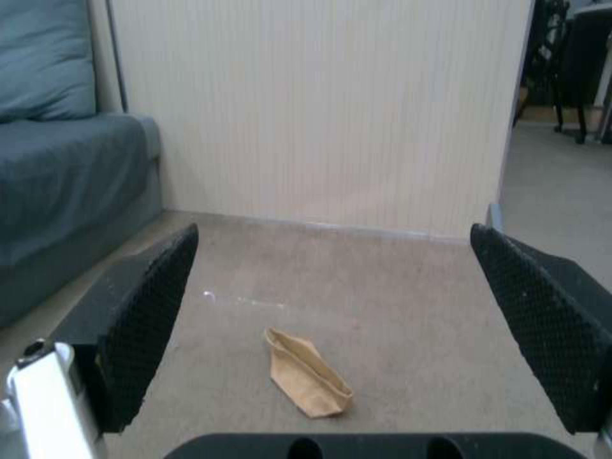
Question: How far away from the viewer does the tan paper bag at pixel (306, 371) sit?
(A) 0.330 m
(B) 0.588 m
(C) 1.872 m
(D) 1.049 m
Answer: (B)

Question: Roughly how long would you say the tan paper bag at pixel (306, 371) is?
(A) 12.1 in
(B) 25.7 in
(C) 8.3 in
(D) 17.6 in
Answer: (C)

